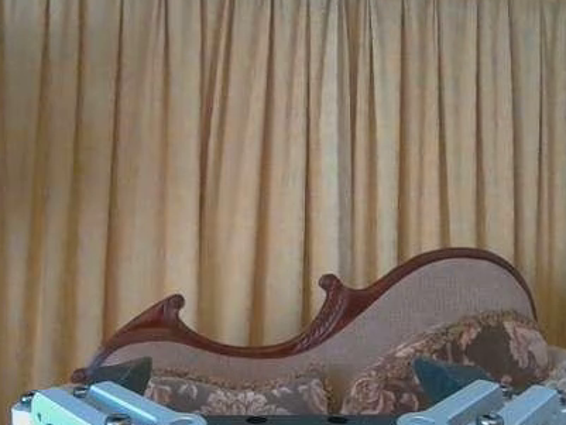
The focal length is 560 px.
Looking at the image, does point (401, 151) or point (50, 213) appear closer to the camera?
point (50, 213)

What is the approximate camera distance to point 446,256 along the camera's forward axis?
208.7cm

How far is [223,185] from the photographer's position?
2530mm

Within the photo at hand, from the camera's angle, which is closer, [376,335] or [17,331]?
[376,335]

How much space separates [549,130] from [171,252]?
1.95 m

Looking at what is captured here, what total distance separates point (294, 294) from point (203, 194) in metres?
0.61

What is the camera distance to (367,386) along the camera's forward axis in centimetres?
172.8

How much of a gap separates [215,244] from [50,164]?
79.9 cm

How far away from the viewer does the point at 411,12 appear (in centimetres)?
275.5

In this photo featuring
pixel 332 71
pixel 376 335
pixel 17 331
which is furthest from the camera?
pixel 332 71

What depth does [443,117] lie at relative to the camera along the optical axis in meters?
2.75

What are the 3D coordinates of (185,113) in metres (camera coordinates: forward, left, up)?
(2.491, 0.436, 0.440)

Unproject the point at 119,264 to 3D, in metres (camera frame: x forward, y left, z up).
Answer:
(2.419, 0.724, -0.231)

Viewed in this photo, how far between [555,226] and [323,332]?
149.1 cm

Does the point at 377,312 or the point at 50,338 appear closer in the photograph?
the point at 377,312

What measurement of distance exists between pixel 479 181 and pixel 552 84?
2.106 feet

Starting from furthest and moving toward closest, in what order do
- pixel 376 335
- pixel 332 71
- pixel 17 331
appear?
pixel 332 71
pixel 17 331
pixel 376 335

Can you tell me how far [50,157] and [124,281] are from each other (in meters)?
0.63

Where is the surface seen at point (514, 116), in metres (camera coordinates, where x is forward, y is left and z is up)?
(2.791, -1.128, 0.466)

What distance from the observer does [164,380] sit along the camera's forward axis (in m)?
1.65

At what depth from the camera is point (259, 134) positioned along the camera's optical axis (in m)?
2.55

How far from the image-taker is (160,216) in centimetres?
246.1

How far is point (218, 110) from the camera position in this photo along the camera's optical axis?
2.53 meters
